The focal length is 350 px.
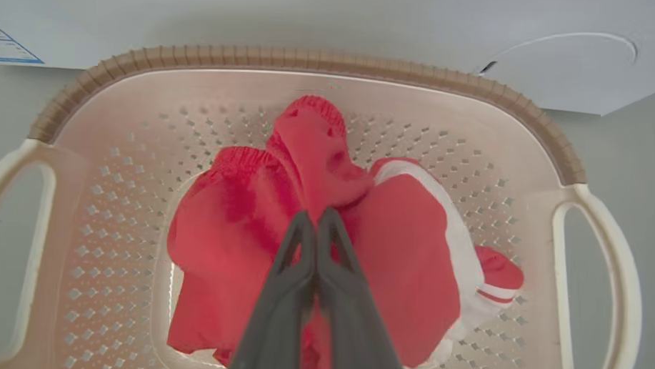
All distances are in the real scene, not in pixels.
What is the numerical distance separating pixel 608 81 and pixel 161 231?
388mm

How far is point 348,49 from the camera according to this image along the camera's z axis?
0.26 meters

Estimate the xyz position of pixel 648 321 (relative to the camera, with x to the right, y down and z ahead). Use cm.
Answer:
(31.1, 13.2, 32.5)

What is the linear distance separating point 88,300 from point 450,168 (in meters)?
0.26

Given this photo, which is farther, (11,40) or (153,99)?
(11,40)

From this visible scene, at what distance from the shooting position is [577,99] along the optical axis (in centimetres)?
31.0

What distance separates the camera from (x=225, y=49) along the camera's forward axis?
0.20 m

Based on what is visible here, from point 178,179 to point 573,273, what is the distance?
14.80 inches

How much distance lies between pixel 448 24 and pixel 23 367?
304mm

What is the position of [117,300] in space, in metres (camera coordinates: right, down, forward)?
(-0.148, 0.082, 0.241)

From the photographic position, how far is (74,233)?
0.20m

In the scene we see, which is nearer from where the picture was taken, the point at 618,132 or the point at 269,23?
the point at 269,23

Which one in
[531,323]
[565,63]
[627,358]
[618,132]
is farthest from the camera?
[618,132]

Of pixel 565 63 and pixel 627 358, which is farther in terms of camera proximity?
pixel 565 63

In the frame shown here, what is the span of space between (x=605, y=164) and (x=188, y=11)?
16.30 inches

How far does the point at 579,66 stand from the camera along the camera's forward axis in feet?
0.86

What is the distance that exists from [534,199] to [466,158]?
53 mm

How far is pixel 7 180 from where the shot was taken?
15.5 centimetres

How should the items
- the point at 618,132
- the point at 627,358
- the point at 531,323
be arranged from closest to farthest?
1. the point at 627,358
2. the point at 531,323
3. the point at 618,132

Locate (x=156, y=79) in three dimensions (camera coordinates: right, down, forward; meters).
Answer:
(-0.099, -0.061, 0.205)

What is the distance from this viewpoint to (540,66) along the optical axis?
0.27 m

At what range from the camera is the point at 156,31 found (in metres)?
0.26

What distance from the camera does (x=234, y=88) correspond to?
0.722 ft
